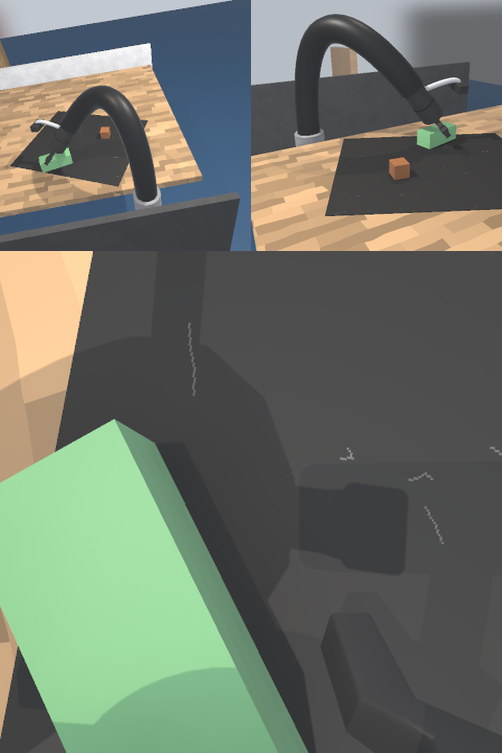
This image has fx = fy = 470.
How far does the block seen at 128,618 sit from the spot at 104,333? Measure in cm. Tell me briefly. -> I'd say 9.7cm.
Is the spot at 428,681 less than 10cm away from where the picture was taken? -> No
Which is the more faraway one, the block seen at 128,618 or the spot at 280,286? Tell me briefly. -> It's the spot at 280,286.
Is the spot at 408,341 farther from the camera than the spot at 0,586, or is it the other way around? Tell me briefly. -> It's the spot at 408,341.
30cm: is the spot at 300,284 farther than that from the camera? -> No
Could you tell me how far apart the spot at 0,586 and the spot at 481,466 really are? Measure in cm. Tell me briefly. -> 13.8cm or so.
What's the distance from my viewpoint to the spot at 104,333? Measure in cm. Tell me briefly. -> Around 15.4cm.
